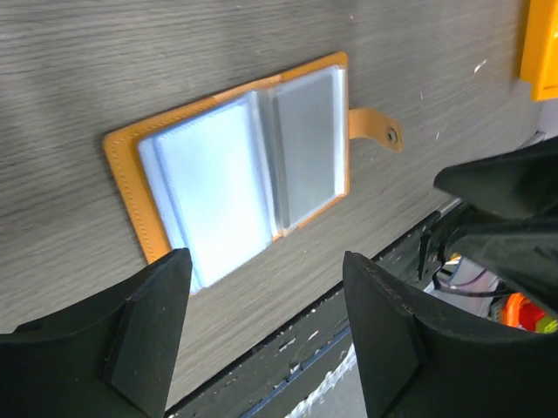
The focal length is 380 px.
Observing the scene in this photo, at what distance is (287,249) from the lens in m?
0.271

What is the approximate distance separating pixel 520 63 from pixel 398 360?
50.9cm

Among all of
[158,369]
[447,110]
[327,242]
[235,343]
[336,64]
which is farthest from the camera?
[447,110]

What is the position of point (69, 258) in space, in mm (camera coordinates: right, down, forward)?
(-93, 22, 164)

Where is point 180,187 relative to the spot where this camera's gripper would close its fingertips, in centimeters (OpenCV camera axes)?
(-4.2, -2.9, 3.4)

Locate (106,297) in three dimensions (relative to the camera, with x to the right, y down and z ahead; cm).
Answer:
(-4.3, 2.2, 9.3)

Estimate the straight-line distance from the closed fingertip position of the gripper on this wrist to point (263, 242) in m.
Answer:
0.086

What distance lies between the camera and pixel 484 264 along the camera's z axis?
18.1 cm

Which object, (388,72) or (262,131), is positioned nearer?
(262,131)

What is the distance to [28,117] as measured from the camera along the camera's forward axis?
136mm

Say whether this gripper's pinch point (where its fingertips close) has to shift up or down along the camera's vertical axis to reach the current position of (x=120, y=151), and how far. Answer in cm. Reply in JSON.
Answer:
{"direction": "up", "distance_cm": 4.4}

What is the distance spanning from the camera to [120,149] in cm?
16.0

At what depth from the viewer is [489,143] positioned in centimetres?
49.0

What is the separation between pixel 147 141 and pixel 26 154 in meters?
0.046

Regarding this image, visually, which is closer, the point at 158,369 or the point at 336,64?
the point at 158,369

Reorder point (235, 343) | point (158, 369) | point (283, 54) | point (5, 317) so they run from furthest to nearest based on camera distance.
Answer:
point (235, 343) > point (283, 54) > point (5, 317) > point (158, 369)

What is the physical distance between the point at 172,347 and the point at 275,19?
16.6 cm

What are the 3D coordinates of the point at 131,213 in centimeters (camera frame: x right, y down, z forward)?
(-6.9, 0.2, 17.4)

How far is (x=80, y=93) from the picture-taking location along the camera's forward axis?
14.5cm

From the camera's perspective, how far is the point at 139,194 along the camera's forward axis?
17.3cm

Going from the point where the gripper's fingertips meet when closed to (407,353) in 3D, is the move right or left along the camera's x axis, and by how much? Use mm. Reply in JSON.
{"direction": "right", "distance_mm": 33}

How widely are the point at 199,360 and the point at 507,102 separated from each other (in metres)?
0.480

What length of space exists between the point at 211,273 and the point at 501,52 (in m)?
0.406

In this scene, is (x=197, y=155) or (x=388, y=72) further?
(x=388, y=72)

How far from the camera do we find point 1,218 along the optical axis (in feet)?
0.462

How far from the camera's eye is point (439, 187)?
21.5 cm

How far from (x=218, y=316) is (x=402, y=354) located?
18.0cm
